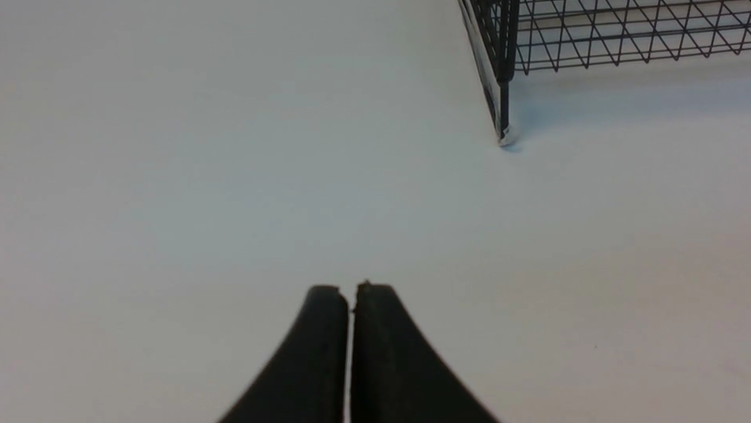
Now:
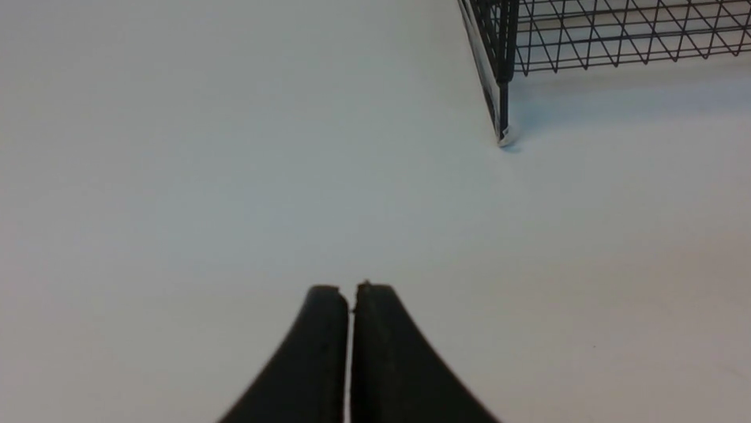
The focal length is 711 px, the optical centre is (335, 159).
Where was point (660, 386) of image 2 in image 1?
[662, 386]
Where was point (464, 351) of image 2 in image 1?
[465, 352]
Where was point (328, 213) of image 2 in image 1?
[327, 212]
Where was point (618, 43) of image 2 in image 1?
[619, 42]
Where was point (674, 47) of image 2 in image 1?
[675, 45]
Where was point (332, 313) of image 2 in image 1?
on the gripper
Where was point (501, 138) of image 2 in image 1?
[502, 138]
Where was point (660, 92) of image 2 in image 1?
[661, 91]
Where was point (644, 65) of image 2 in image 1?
[646, 63]
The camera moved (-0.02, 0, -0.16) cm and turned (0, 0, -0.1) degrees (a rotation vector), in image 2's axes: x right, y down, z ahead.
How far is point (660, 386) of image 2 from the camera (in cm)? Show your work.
Same point in image 1: (662, 386)
Lens distortion: small
With the camera's turn undone = (662, 386) rotated by (0, 0, 0.1) degrees = (662, 387)
Shift in x = 662 - 660 = 2 px, too small to triangulate
Estimated depth: about 25.6 cm
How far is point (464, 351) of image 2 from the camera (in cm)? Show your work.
Same point in image 1: (465, 352)
Lens distortion: small
With the camera's turn undone = (465, 352) rotated by (0, 0, 0.1) degrees = (465, 352)
Shift in x = 465 - 464 = 1 px, too small to triangulate
Estimated depth: about 27.4 cm
